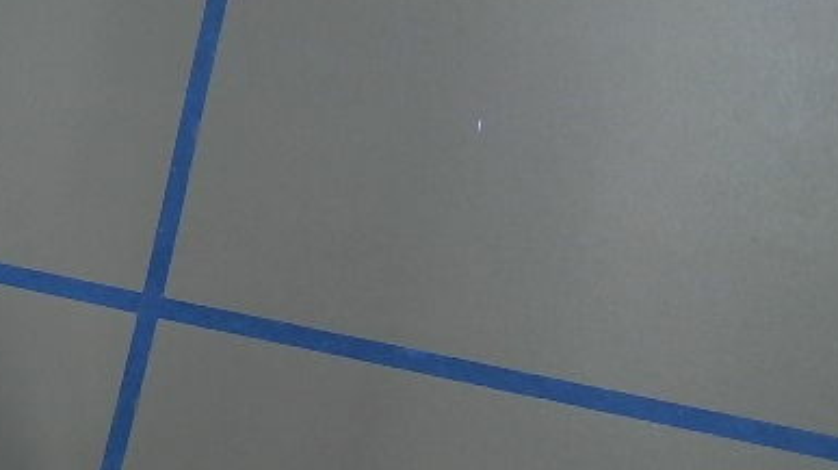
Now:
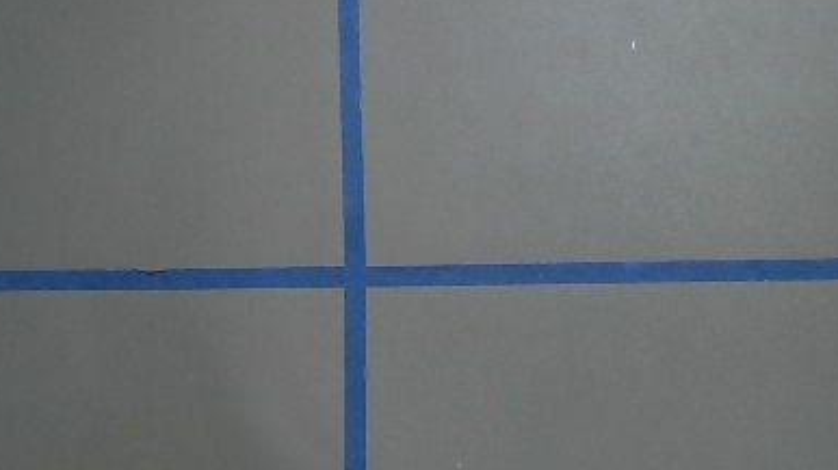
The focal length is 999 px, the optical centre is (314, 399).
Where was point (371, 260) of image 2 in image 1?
[169, 292]
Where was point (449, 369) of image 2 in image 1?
[214, 415]
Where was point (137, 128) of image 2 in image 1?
out of view
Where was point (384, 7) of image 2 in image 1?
[242, 38]
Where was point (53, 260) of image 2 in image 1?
out of view
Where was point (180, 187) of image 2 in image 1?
[11, 181]
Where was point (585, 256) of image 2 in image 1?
[371, 334]
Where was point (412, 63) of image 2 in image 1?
[255, 102]
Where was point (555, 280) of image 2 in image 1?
[336, 351]
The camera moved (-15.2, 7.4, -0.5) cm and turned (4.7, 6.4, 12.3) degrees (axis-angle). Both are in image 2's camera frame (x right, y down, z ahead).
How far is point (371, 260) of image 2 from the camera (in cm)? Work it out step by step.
Same point in image 1: (169, 292)
Lens distortion: small
Without the rotation = (169, 292) rotated by (-4.7, -6.4, -12.3) degrees = (43, 418)
Disparity in x = 43 − 371 = -328 px
Pixels from centre = 43 − 314 = -271 px
Depth = (focal length × move right − pixels from centre × move ahead) / disparity = (999 × (-15.2) − (-271) × (-0.5)) / (-328) = (-15184.8 − 135.5) / (-328) = -15320.3 / (-328) = 46.7 cm
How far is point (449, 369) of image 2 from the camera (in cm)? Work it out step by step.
Same point in image 1: (214, 415)
Lens distortion: small
Without the rotation = (214, 415) rotated by (-4.7, -6.4, -12.3) degrees = (114, 531)
Disparity in x = 114 − 449 = -335 px
Pixels from centre = 114 − 314 = -200 px
Depth = (focal length × move right − pixels from centre × move ahead) / disparity = (999 × (-15.2) − (-200) × (-0.5)) / (-335) = (-15184.8 − 100) / (-335) = -15284.8 / (-335) = 45.6 cm
